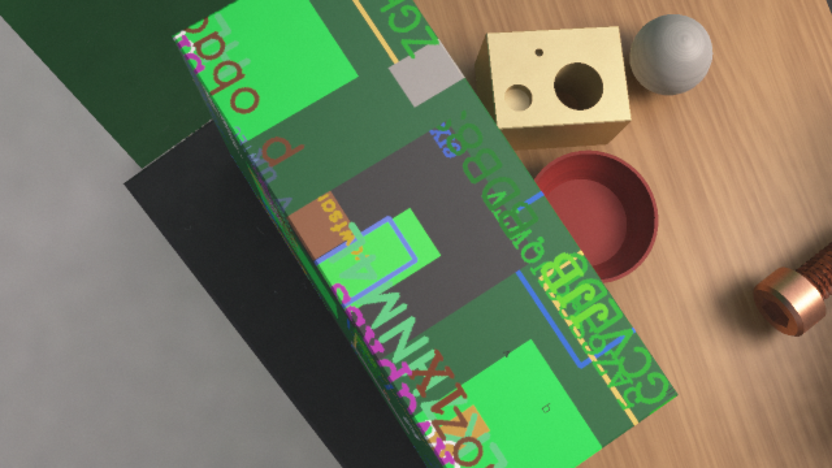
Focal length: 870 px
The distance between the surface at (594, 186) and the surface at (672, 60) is 71 millimetres.
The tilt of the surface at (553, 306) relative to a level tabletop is 0 deg.
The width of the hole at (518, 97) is 13 millimetres.
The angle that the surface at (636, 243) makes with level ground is 59 deg.
